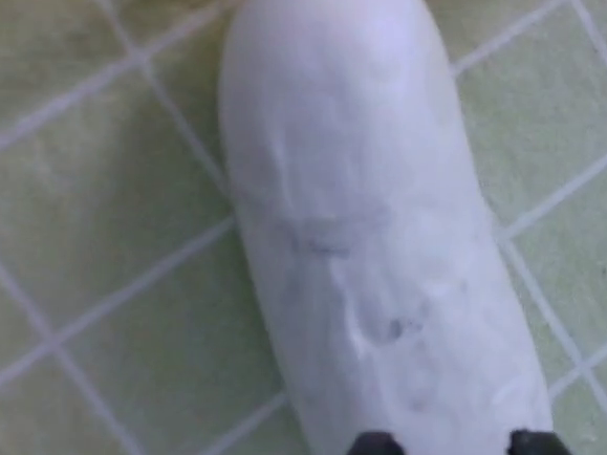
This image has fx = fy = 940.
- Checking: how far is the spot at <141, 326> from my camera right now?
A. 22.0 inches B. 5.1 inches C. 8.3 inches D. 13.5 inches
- C.
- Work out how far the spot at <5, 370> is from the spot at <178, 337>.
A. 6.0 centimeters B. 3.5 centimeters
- B.
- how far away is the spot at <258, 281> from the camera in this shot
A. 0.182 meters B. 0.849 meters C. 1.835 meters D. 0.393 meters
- A.
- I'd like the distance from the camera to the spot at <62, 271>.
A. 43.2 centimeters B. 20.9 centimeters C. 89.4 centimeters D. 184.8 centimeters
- B.
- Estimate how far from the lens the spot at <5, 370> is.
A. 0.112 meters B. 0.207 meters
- B.
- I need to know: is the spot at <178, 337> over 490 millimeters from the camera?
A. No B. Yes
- A.
